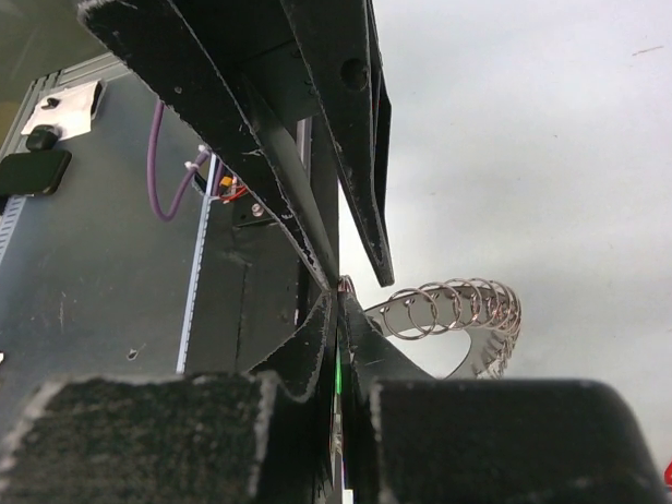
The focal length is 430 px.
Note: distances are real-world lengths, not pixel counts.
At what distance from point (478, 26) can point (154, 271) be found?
465 mm

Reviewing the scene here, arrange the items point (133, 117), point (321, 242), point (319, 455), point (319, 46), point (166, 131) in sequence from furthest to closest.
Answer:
point (133, 117)
point (166, 131)
point (321, 242)
point (319, 46)
point (319, 455)

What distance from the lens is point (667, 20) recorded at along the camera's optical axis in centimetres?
39.9

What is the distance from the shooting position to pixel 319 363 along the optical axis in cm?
8.5

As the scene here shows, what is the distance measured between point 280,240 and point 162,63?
13.25 inches

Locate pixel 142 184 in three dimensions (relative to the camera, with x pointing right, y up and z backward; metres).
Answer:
(-0.258, 0.090, -0.570)

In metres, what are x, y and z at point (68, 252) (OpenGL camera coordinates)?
(-0.354, -0.001, -0.563)

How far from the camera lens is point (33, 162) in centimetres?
66.8

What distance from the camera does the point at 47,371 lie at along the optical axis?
0.483 meters

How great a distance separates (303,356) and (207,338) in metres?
0.362

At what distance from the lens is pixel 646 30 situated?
15.85 inches

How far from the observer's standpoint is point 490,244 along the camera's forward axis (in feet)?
1.201

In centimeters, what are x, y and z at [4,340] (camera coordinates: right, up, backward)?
(-41.2, -11.1, -53.1)

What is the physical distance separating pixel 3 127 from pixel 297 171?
910 millimetres

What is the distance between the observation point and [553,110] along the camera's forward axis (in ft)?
1.313

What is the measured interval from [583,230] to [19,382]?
0.609 metres

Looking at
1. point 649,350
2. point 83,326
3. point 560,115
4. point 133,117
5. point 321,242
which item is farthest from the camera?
point 133,117

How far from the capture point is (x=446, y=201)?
1.310 feet

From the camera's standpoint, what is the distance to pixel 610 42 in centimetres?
41.0

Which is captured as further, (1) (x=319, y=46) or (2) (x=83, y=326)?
(2) (x=83, y=326)

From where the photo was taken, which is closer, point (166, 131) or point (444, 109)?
point (444, 109)

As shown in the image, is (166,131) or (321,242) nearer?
(321,242)

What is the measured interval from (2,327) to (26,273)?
0.075 m
